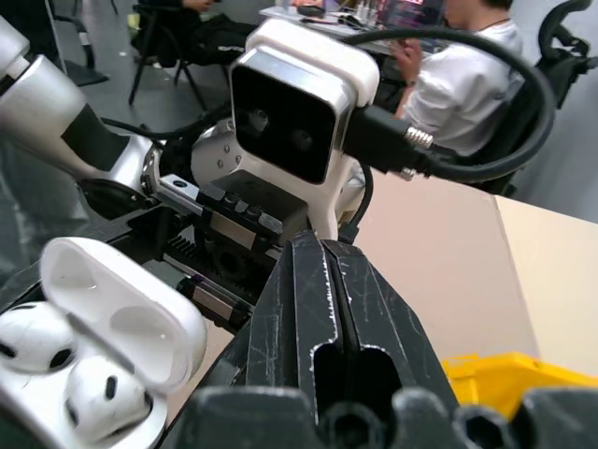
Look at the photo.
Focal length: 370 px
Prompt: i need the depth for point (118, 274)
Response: 4.1 inches

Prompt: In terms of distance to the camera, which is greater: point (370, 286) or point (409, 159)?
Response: point (409, 159)

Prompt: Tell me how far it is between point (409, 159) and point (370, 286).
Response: 2.7 inches

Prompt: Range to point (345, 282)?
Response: 2.8 inches

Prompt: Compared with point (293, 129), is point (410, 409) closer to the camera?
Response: yes

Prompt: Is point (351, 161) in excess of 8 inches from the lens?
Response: no

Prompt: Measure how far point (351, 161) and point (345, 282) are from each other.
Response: 3.1 inches

